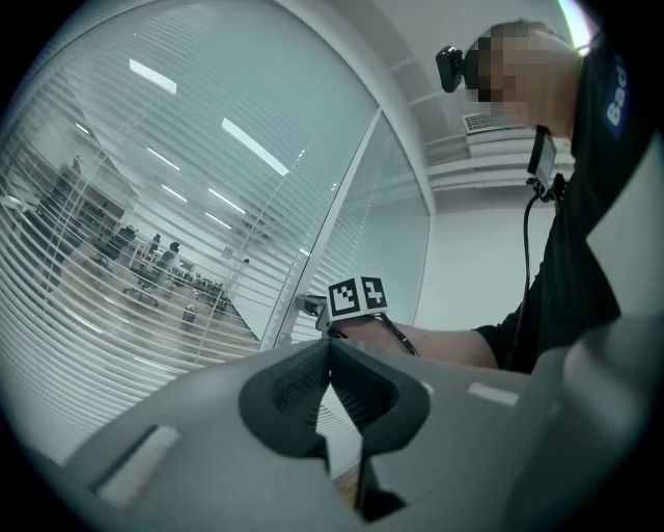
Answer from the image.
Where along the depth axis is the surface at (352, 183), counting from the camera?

Approximately 52.3 centimeters.

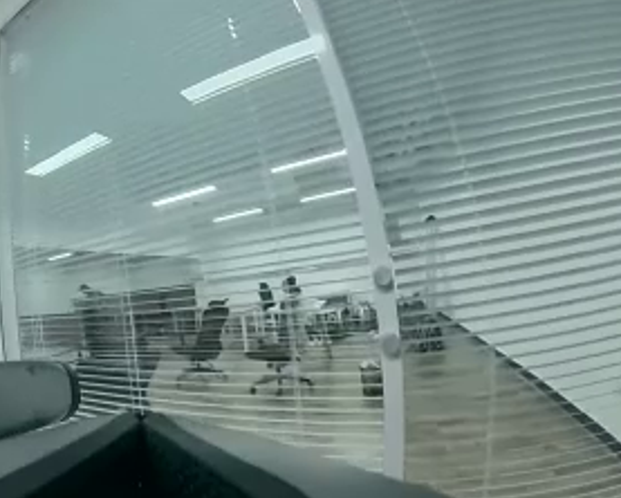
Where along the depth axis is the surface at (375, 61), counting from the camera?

Approximately 56.9 centimeters.

